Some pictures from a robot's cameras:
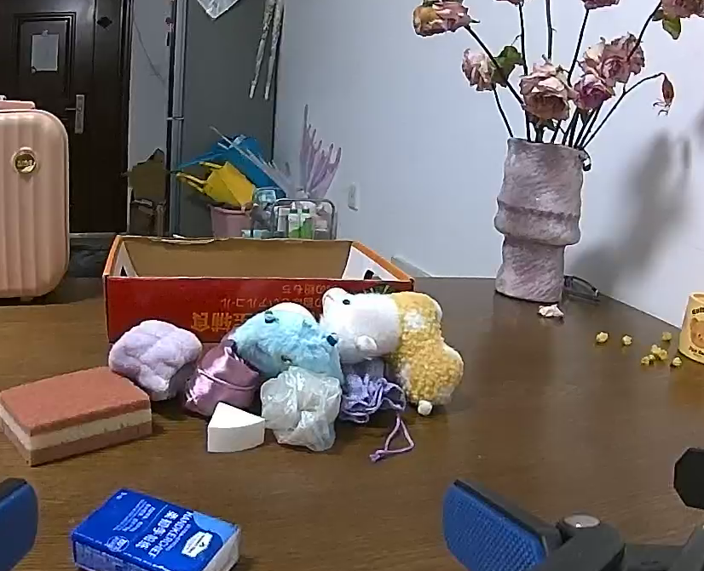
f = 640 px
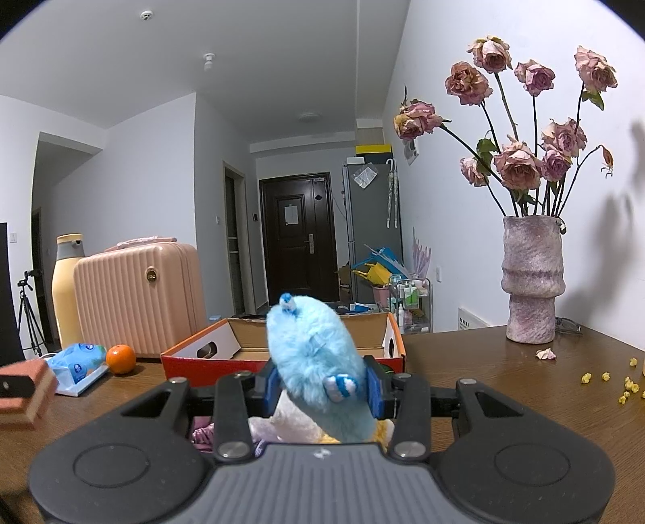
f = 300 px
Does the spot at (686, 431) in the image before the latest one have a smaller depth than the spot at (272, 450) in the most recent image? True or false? False
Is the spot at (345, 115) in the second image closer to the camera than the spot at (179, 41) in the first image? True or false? False
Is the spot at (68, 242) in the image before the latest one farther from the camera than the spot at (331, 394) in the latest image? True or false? True
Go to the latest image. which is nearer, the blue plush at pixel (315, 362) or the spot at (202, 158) The blue plush at pixel (315, 362)
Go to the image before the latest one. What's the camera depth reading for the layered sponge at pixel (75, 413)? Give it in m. 0.396 m
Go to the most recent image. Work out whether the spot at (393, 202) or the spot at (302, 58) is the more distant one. The spot at (393, 202)
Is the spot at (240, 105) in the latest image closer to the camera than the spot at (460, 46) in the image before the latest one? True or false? False
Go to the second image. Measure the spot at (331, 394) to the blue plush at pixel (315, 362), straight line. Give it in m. 0.014 m
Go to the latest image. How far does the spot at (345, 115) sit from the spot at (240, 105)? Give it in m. 1.406 m
